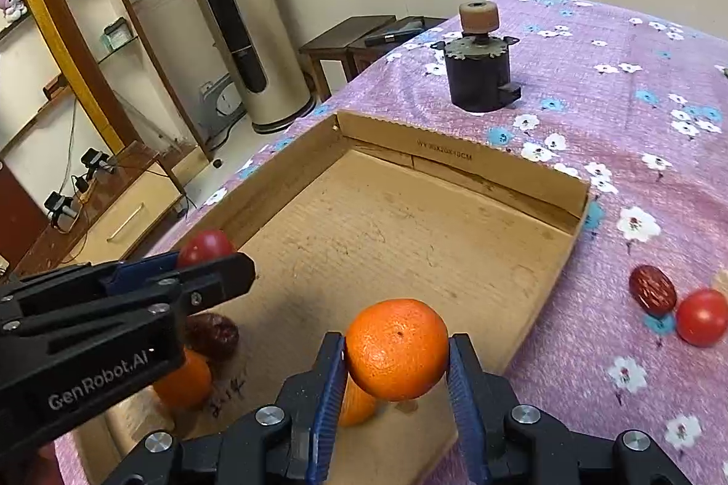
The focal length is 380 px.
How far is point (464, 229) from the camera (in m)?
0.231
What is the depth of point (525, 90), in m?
0.324
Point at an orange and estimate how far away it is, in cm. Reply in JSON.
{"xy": [397, 349], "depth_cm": 11.0}
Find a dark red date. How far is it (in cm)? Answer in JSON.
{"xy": [214, 335], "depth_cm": 19.0}
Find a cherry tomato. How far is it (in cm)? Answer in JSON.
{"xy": [703, 316], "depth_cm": 13.9}
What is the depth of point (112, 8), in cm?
113.7
